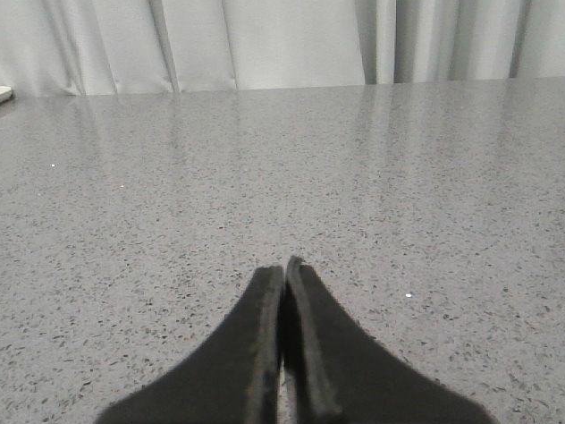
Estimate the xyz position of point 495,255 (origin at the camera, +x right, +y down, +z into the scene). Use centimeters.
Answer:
(12.4, 2.5, 25.9)

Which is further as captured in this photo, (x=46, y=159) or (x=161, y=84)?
(x=161, y=84)

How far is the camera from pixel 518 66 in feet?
2.235

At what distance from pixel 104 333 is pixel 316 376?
0.572ft

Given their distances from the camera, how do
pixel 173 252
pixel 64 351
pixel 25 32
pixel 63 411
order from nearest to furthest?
pixel 63 411
pixel 64 351
pixel 173 252
pixel 25 32

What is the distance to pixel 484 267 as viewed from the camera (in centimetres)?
24.9

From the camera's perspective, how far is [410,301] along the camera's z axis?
0.227 metres

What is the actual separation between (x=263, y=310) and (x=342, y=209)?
22.8 cm

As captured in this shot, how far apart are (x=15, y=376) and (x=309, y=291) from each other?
0.163 meters

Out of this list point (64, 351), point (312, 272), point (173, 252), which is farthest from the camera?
point (173, 252)

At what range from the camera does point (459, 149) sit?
40.6cm

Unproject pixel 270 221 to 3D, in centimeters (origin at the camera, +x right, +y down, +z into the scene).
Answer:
(-0.8, 0.6, 30.3)

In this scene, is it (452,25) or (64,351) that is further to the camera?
(452,25)

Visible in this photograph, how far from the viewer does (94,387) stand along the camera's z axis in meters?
0.188

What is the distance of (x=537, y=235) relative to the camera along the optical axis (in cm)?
27.4

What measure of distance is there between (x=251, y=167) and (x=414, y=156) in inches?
5.80

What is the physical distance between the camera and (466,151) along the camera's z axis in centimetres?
40.1

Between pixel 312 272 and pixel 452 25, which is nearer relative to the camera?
pixel 312 272

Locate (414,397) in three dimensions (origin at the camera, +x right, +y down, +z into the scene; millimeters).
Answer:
(19, 26, 63)

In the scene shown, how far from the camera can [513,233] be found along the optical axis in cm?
27.8

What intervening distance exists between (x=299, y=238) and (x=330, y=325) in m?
0.198

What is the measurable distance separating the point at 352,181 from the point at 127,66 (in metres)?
0.447

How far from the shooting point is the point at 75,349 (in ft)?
0.682
